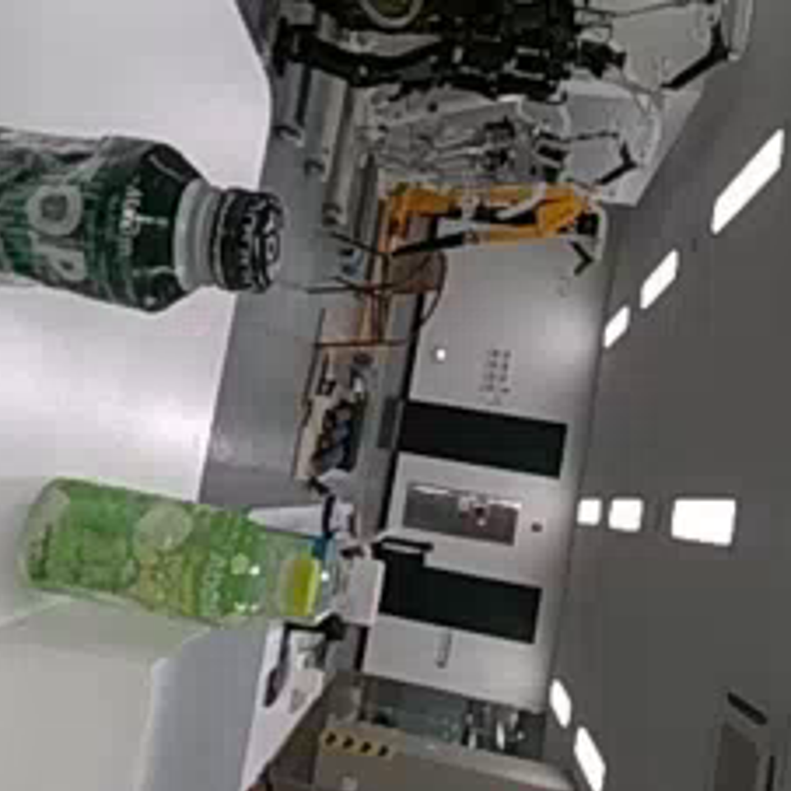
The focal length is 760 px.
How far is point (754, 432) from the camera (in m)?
4.63
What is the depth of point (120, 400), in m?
0.49
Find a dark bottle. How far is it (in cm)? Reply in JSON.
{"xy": [92, 218], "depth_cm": 26.2}
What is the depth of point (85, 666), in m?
0.36
